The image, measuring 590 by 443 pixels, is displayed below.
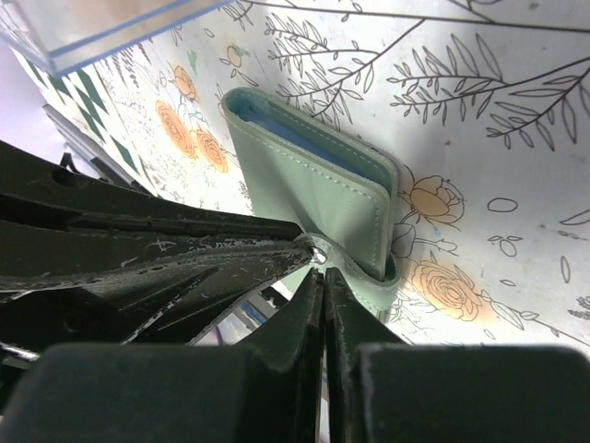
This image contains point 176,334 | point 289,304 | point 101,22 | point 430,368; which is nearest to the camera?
point 430,368

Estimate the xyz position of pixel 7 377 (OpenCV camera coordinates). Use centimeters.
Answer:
(-8.7, 4.8, 12.8)

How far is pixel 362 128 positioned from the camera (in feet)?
0.392

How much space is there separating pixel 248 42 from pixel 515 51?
0.301ft

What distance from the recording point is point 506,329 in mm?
122

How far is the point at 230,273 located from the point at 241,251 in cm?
1.2

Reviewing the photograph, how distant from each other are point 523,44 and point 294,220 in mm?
100

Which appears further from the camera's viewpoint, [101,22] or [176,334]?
[176,334]

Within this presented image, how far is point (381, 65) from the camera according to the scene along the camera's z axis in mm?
100

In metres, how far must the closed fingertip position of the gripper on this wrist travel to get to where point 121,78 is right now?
0.210

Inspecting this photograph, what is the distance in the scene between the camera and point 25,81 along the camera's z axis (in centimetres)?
66.4

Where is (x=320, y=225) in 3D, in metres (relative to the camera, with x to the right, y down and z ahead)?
(0.009, 0.002, 0.143)

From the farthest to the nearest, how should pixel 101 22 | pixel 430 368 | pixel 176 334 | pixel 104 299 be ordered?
1. pixel 176 334
2. pixel 104 299
3. pixel 101 22
4. pixel 430 368

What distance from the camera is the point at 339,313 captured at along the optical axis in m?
0.096

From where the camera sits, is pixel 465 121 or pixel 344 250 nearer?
pixel 465 121

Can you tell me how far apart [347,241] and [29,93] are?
728 millimetres

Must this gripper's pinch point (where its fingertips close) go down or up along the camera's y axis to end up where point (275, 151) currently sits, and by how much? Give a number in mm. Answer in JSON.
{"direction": "up", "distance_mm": 44}

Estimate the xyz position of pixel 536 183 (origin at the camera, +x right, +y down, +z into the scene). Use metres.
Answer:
(0.054, -0.009, 0.085)

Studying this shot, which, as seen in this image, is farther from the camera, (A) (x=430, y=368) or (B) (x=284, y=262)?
(B) (x=284, y=262)

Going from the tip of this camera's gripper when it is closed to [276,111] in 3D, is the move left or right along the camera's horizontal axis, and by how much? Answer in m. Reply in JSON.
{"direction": "left", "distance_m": 0.018}

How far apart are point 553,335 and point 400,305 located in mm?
65

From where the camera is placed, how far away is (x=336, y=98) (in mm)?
120

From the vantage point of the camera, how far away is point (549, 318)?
105 millimetres

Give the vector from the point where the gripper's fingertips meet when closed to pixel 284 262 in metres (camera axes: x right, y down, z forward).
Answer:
(-0.015, -0.005, 0.000)

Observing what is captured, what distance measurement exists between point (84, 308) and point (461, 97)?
127 mm

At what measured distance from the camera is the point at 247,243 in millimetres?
139

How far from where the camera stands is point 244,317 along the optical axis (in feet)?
1.368
